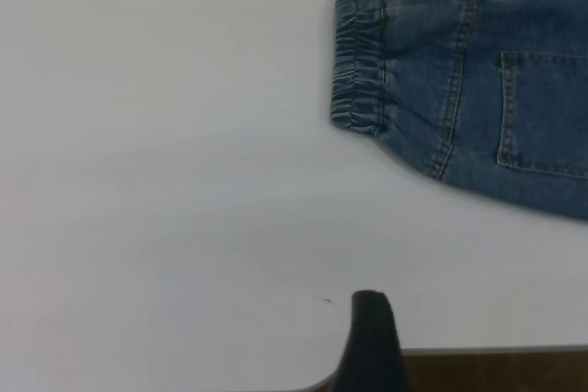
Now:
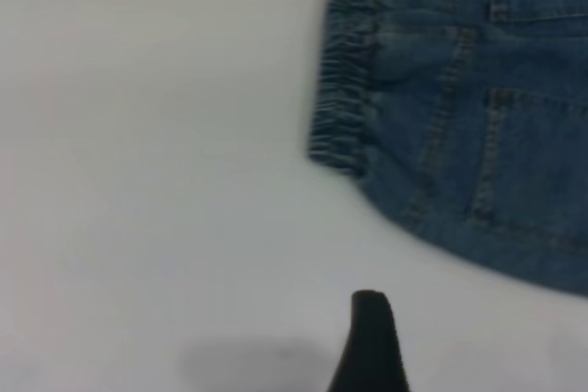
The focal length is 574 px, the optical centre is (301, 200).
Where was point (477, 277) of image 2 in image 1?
[510, 211]
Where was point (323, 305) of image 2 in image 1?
[363, 241]
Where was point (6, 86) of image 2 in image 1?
[68, 81]
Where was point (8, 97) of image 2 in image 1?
[70, 89]
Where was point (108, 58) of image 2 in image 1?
[154, 53]
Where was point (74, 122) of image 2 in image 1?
[127, 104]
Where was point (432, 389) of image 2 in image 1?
[480, 313]
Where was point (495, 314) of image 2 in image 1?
[533, 242]
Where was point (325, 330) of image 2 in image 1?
[367, 262]
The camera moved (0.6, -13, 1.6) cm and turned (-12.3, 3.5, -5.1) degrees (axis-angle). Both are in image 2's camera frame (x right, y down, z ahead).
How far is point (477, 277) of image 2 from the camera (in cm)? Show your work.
In image 1: (510, 211)
Lens distortion: small
Corrected for the turn = (510, 211) rotated by (12.3, -3.5, 5.1) degrees = (478, 105)
Disparity in y = 105 - 277 = -172 px
Pixels from centre = 105 - 200 = -95 px
Depth = (focal length * move down - pixels from centre * move ahead) / disparity = (574 * (-13) - (-95) * 1.6) / (-172) = (-7462 - (-152)) / (-172) = -7310 / (-172) = 42.5 cm
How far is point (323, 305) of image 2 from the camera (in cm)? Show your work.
In image 1: (363, 241)
Lens distortion: small
Corrected for the turn = (363, 241) rotated by (12.3, -3.5, 5.1) degrees = (330, 121)
Disparity in y = 121 - 305 = -184 px
Pixels from centre = 121 - 200 = -79 px
Depth = (focal length * move down - pixels from centre * move ahead) / disparity = (574 * (-13) - (-79) * 1.6) / (-184) = (-7462 - (-126.4)) / (-184) = -7335.6 / (-184) = 39.9 cm
